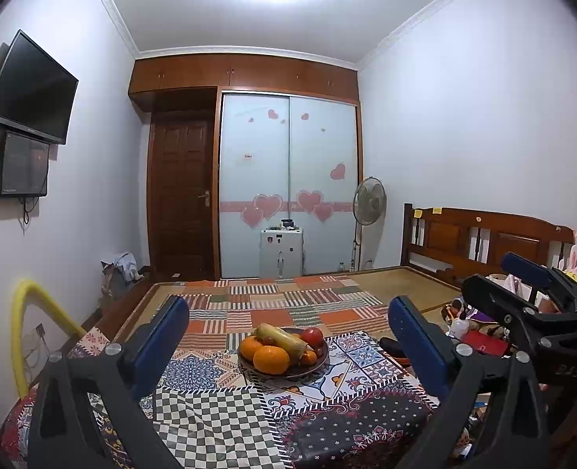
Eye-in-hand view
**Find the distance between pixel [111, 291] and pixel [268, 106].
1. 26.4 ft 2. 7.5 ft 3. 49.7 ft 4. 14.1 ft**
2. 7.5 ft

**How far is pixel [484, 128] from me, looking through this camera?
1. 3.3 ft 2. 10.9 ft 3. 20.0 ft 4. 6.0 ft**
1. 3.3 ft

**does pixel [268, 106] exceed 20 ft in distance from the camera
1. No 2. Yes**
1. No

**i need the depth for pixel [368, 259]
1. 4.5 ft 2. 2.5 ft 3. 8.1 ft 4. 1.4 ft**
3. 8.1 ft

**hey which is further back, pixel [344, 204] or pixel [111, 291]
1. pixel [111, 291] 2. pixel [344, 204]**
2. pixel [344, 204]

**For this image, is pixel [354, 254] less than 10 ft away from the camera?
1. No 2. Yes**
2. Yes

